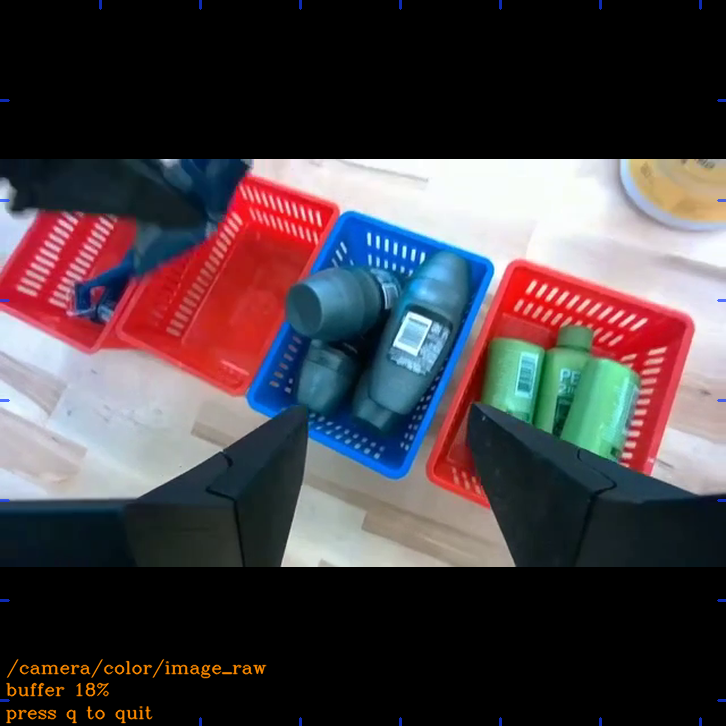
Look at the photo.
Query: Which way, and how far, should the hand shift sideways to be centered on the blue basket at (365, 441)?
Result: Left by 7 millimeters
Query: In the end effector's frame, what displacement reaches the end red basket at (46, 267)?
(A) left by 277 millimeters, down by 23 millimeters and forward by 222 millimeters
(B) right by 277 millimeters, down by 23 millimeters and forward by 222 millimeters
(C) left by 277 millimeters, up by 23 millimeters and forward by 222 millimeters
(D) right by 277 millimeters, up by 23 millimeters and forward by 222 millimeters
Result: C
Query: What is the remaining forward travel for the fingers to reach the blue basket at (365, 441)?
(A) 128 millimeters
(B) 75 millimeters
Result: A
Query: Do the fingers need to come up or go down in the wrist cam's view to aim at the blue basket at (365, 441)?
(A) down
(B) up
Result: A
